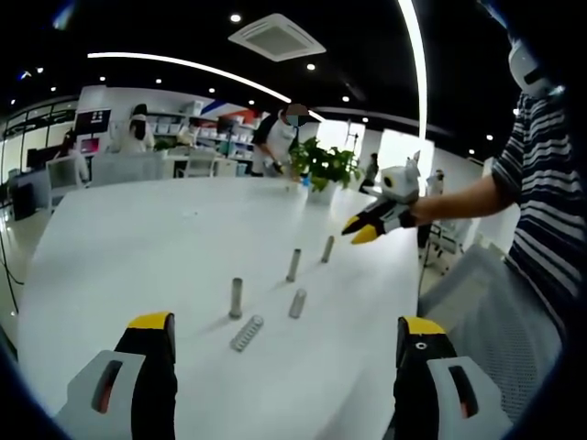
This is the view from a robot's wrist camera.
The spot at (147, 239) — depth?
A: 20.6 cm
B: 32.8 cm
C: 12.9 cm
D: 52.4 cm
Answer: B: 32.8 cm
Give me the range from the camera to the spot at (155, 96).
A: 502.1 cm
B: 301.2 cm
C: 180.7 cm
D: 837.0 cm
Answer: B: 301.2 cm
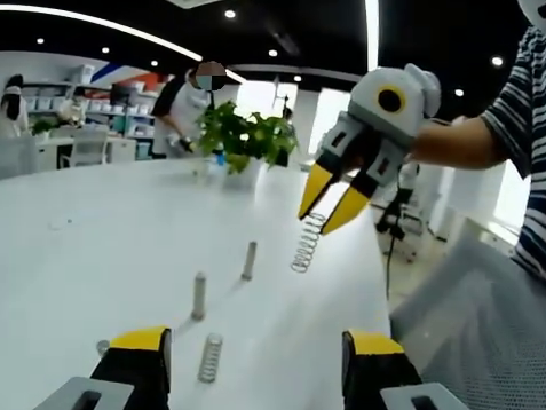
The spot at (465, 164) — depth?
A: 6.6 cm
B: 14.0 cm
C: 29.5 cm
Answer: C: 29.5 cm
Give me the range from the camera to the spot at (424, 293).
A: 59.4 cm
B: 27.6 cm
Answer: B: 27.6 cm
